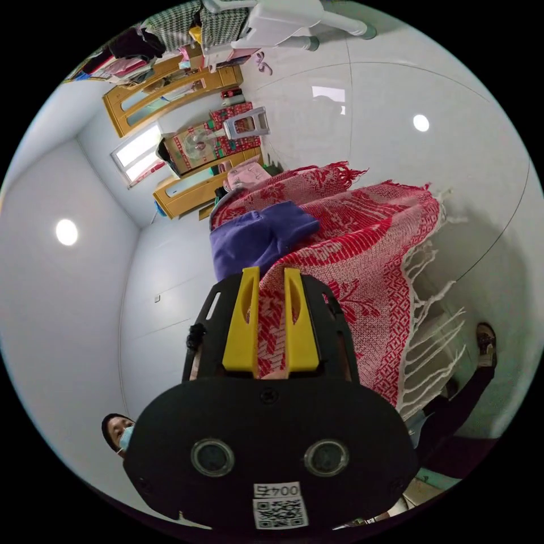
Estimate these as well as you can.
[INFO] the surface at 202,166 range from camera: 200 centimeters.
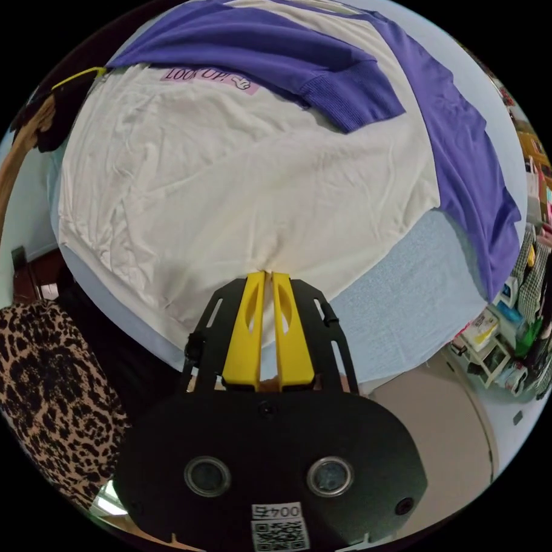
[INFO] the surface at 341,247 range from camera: 18 centimeters.
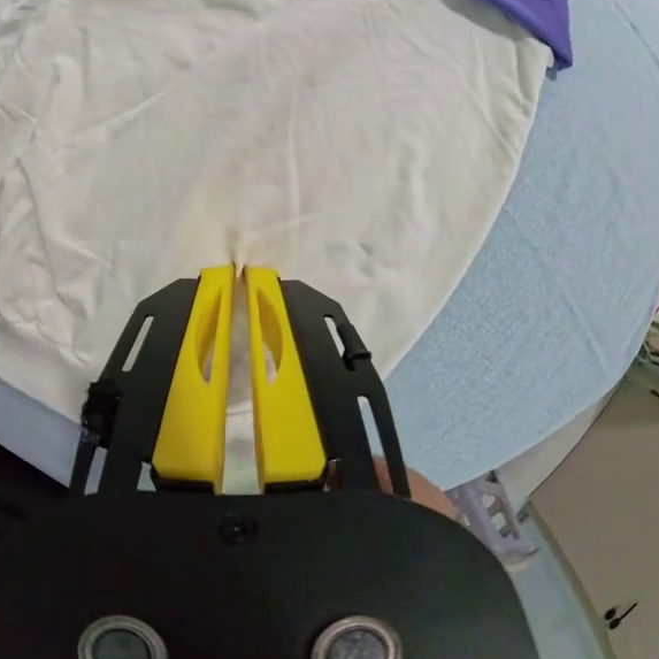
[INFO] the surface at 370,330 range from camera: 21 centimeters.
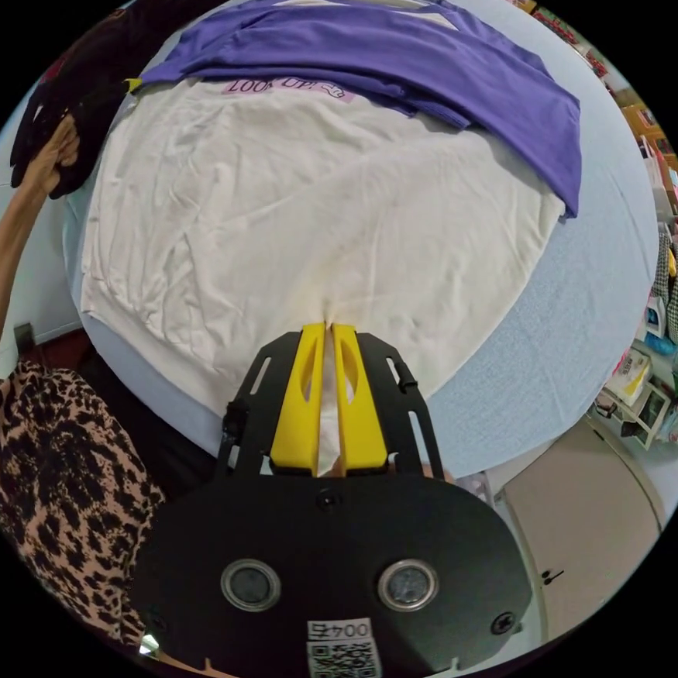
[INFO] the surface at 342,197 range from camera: 16 centimeters.
